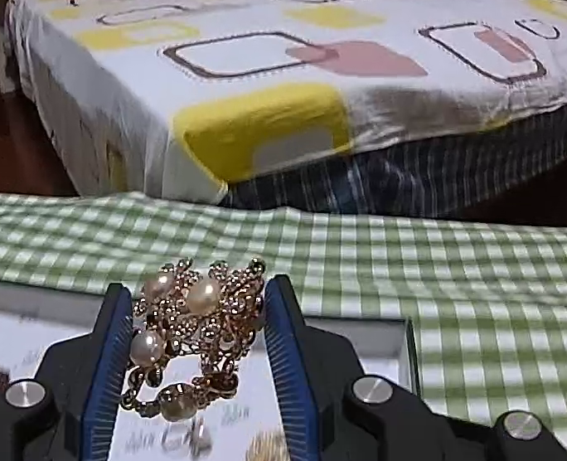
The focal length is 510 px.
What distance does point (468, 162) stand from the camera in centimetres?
79.1

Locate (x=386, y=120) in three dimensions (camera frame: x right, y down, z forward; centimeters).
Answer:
(13.8, -14.1, 65.1)

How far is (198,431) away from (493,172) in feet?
2.434

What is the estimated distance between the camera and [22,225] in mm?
468

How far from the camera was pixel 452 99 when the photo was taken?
71.5 centimetres

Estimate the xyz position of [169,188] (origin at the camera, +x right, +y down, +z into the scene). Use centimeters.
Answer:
(-12.5, -4.5, 54.7)

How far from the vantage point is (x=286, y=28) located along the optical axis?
895 millimetres

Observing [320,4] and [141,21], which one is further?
[320,4]

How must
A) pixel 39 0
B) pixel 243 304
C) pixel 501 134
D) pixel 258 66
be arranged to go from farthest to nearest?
pixel 39 0 → pixel 501 134 → pixel 258 66 → pixel 243 304

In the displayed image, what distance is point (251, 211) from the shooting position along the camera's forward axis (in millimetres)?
537

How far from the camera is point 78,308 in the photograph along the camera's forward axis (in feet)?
1.146

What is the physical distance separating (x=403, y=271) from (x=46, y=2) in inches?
67.23

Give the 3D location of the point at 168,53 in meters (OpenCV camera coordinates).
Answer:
(-0.176, -0.277, 0.749)

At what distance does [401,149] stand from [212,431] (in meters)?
0.501

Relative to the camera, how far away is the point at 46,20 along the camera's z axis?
1.264m

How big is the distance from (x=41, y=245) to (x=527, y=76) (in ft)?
2.839

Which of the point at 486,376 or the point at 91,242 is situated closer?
the point at 486,376

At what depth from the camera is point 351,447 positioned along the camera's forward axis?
0.240 ft

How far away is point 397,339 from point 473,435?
0.847ft

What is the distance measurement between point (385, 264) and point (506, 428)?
15.40 inches

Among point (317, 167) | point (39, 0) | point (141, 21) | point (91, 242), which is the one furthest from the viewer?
point (39, 0)

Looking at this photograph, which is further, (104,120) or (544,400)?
(104,120)

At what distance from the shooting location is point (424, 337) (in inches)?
13.75
